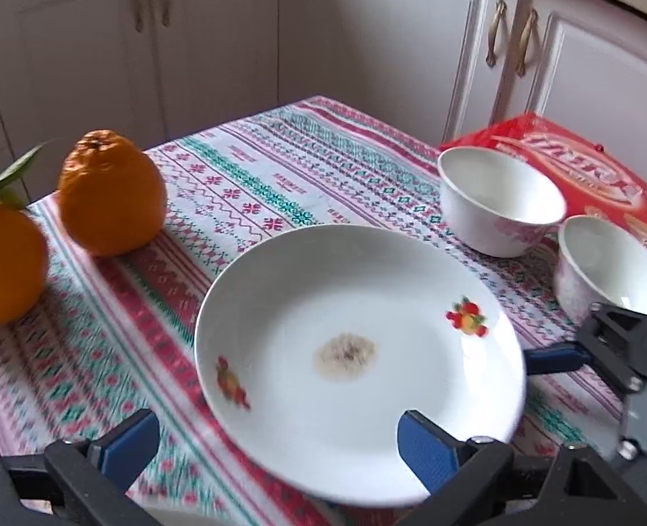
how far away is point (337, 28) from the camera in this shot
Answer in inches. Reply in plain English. The distance between the lens and point (337, 28) is 37.3 in.
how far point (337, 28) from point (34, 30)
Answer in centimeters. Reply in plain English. The segment joining point (337, 28) and point (34, 30) has a length of 68.4 cm.
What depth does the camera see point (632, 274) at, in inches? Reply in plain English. Along the camera's viewing axis, point (632, 274) is 11.5 in out.
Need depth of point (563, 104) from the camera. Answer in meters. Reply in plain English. From where the picture was taken, point (563, 104) is about 0.688 m away.
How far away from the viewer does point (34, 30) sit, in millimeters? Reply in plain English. In this image, the depth of point (34, 30) is roughly 602 mm.
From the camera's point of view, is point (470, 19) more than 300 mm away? Yep.
